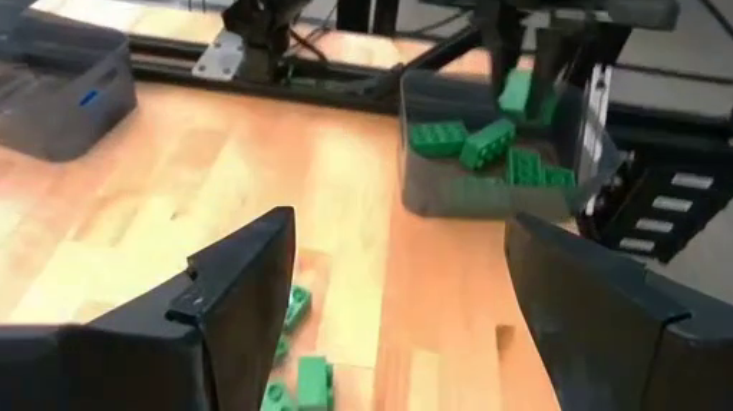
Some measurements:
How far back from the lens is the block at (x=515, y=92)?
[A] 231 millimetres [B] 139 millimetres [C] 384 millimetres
C
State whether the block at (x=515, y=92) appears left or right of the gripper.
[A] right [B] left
A
